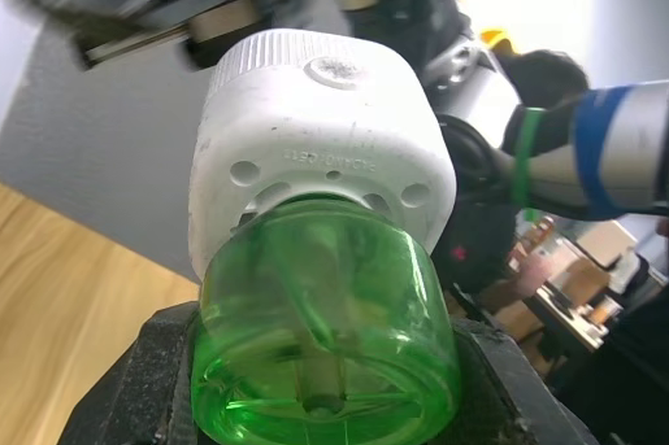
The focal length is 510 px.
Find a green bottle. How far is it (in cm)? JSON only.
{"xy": [325, 350], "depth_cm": 7.0}
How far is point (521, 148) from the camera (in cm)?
30.7
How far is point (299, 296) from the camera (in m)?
0.076
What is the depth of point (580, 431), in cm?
6.4
